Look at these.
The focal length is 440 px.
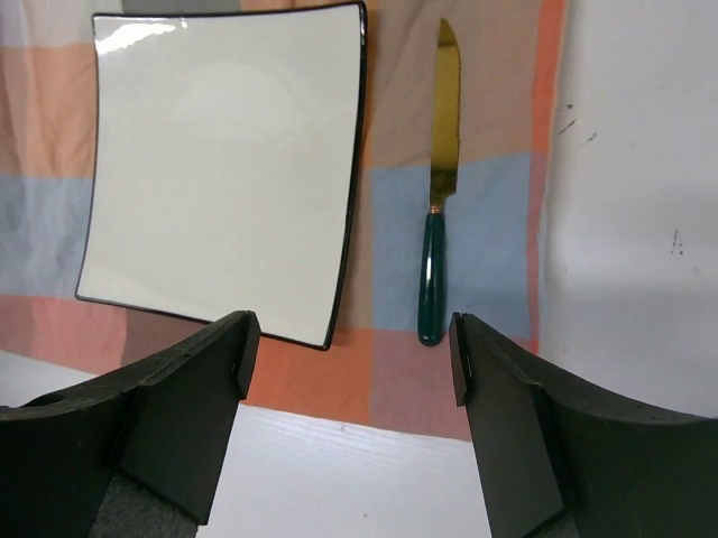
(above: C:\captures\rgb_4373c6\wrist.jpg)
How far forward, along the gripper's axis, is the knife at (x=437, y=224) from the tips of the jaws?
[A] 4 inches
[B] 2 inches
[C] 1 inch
A
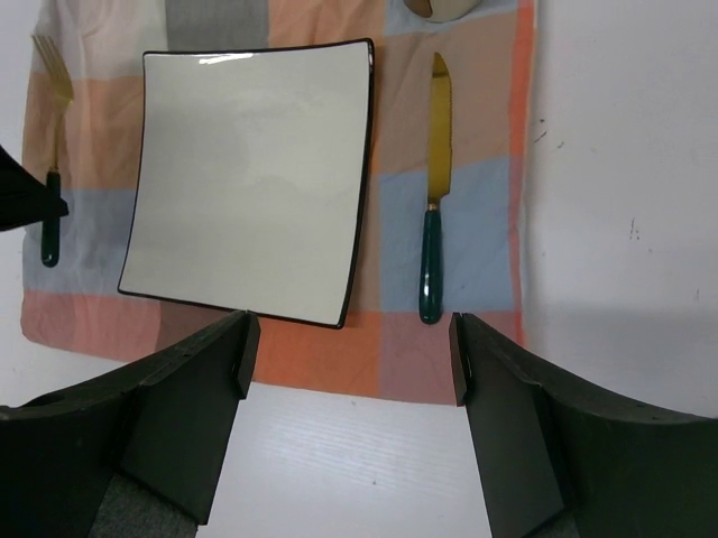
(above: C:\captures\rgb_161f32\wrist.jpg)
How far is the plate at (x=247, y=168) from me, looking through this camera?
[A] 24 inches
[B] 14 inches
B
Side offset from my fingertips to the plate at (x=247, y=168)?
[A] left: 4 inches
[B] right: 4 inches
A
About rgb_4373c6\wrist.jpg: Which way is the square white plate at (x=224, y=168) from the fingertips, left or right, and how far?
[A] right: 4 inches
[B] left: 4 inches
B
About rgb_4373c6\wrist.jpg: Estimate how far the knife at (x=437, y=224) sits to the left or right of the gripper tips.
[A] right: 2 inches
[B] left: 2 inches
A
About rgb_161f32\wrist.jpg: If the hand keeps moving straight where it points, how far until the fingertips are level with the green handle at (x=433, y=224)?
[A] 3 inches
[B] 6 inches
B
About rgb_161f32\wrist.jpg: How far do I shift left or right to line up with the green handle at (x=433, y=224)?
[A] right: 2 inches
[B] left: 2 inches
A
